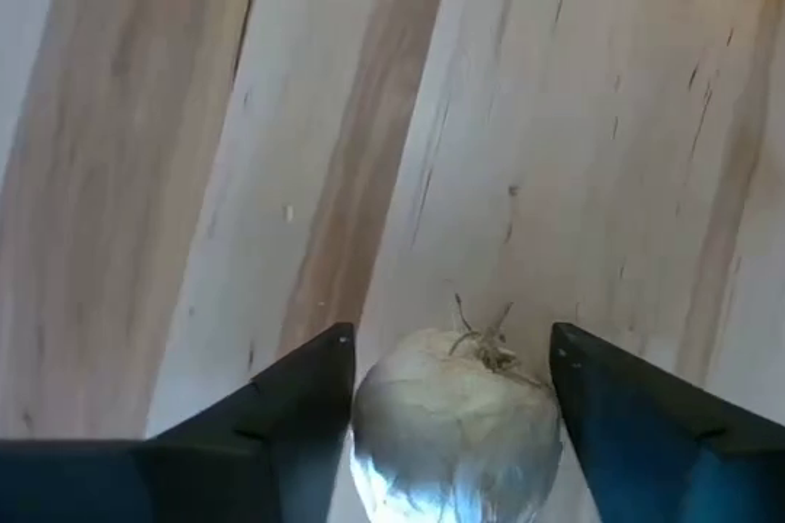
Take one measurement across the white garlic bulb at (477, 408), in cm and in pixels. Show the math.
Actual size ≈ 4.1 cm
Opposite edges: (353, 408), (557, 408)
Size in pixels = 557 − 353 = 204 px
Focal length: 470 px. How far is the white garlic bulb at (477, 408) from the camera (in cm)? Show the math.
Distance from the camera = focal length × actual size ÷ size in pixels = 470 × 4.1 ÷ 204 = 9.4 cm
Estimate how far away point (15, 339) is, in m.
0.108
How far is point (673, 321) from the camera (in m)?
0.131
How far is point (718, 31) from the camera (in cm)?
13.2
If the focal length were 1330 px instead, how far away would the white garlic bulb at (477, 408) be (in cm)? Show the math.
Distance from the camera = focal length × actual size ÷ size in pixels = 1330 × 4.1 ÷ 204 = 26.7 cm
